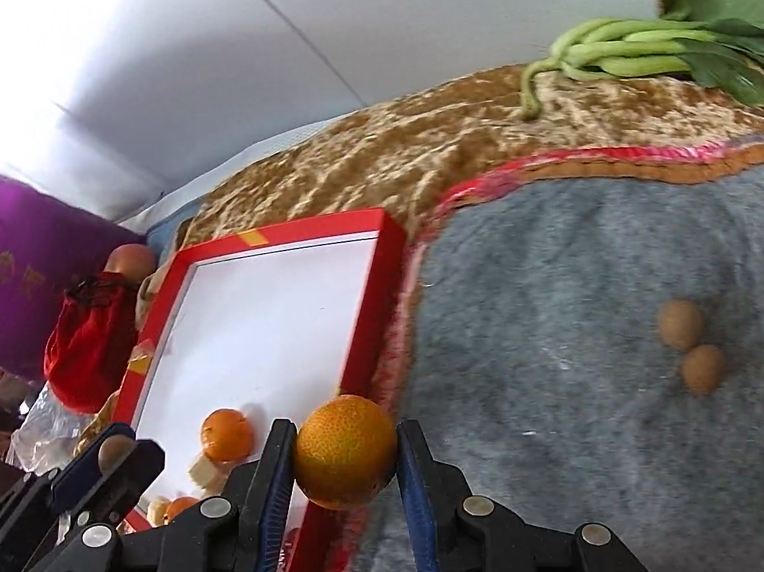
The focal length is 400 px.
Prompt: Would the part of the red-rimmed white tray located at (265,322) survive a crop that discards the right half of the image?
Response: Yes

Prompt: The red drawstring bag located at (91,342) would end up on which side, left or right, if the picture were turned through 360°?
Response: Left

Prompt: A crop window is centered on the brown round fruit located at (682,322). To re-center it on the orange located at (345,454), which way should it slide, right or left?
Response: Left

Prompt: Suppose the orange located at (345,454) is pushed on its right side, camera view. Does it slide toward the brown round fruit located at (682,322)?
Response: No

